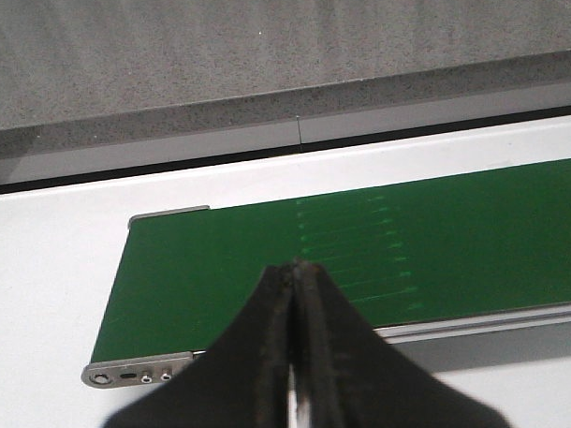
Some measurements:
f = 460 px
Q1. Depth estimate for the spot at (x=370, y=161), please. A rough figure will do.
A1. 57 centimeters

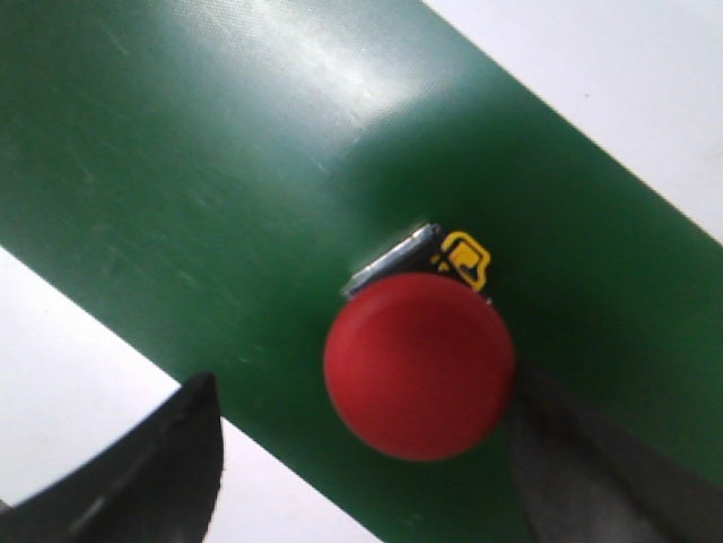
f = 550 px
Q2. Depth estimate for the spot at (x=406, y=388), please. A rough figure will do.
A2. 11 centimeters

